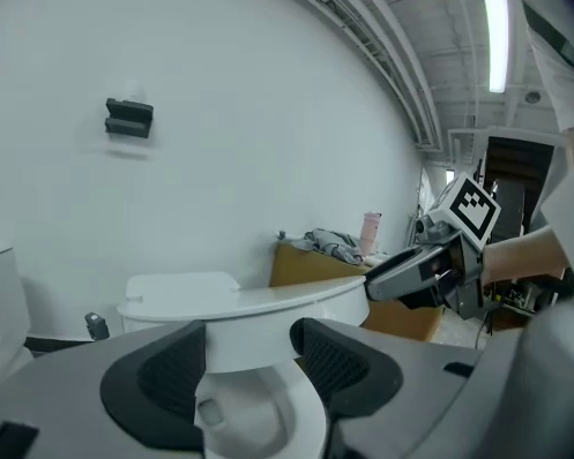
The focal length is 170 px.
more distant: the point at column 217, row 170 or the point at column 335, row 120: The point at column 335, row 120
the point at column 109, row 328 z-depth: 47.3 cm
measured distance the point at column 217, row 170 to the point at column 163, row 127: 29.7 cm
depth reading for the point at column 163, row 127: 53.5 cm
the point at column 347, row 159 z-depth: 136.8 cm
camera depth of the point at column 356, row 233: 166.3 cm
